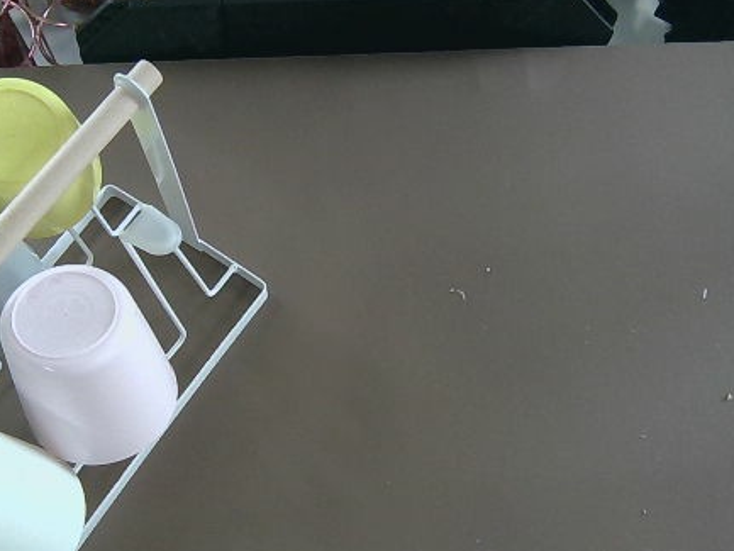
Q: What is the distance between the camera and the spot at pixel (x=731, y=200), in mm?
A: 565 millimeters
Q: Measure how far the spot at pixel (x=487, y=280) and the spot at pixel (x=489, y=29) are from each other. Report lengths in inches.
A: 7.5 inches
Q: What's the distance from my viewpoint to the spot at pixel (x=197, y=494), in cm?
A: 46.1 centimeters
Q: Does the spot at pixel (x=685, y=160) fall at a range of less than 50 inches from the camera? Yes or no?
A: Yes
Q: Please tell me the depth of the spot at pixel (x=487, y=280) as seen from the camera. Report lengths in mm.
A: 528 millimeters
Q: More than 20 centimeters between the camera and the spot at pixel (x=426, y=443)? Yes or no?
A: Yes
